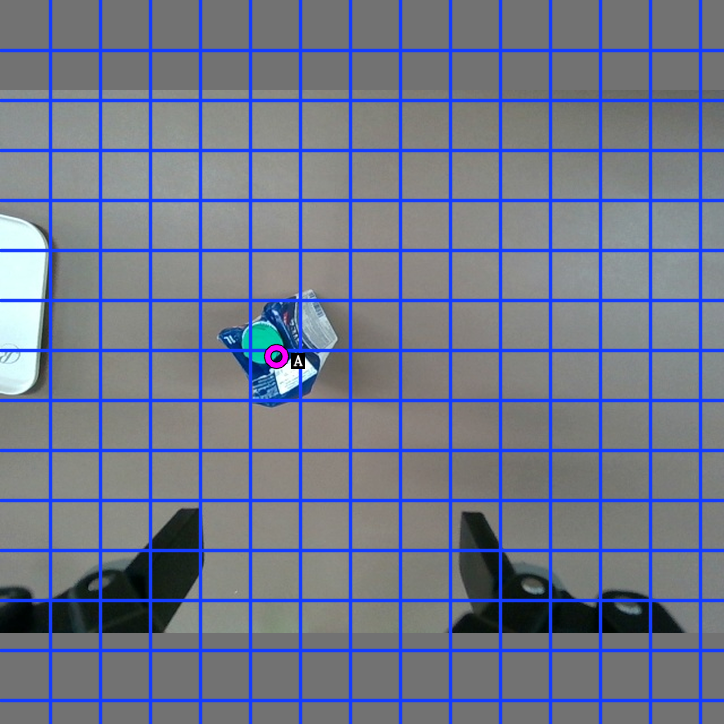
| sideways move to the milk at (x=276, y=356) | left 5.8 cm |
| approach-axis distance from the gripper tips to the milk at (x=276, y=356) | 19.1 cm |
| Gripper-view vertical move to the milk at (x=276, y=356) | up |
